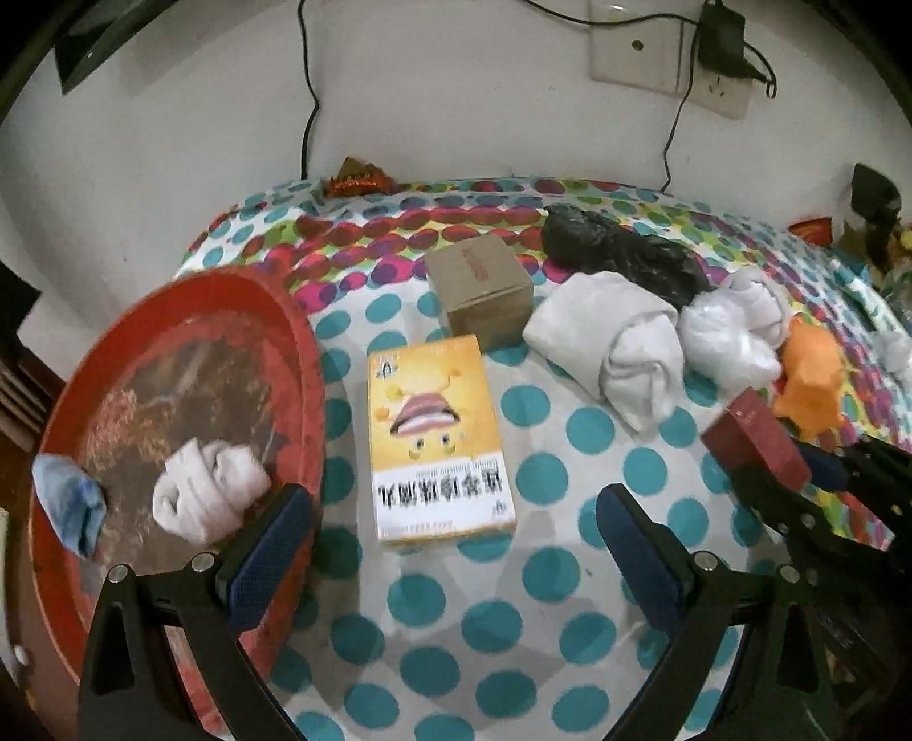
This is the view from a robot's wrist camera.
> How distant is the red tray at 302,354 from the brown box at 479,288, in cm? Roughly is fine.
9 cm
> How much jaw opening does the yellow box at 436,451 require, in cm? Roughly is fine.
5 cm
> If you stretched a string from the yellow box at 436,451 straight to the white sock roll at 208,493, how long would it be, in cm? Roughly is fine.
11 cm
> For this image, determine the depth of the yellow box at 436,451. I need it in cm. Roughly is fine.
13 cm
